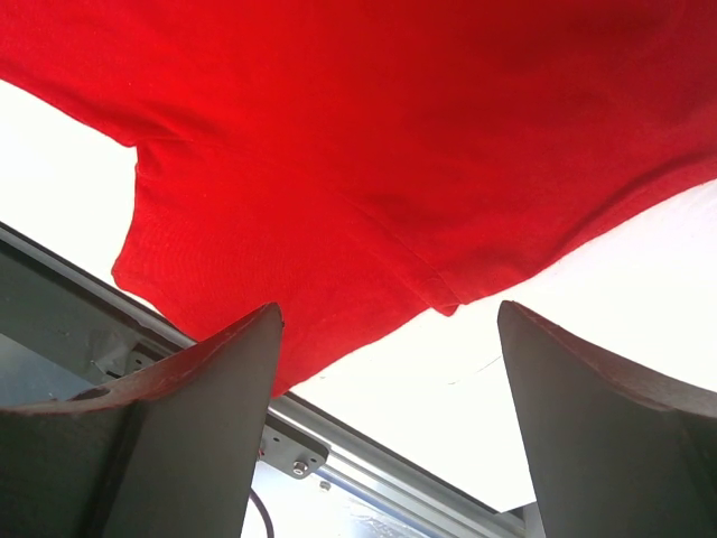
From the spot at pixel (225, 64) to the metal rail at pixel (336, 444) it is 328mm.
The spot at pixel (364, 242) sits 243mm from the camera.
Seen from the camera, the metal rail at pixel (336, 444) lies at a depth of 404mm.
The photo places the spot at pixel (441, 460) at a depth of 371mm.
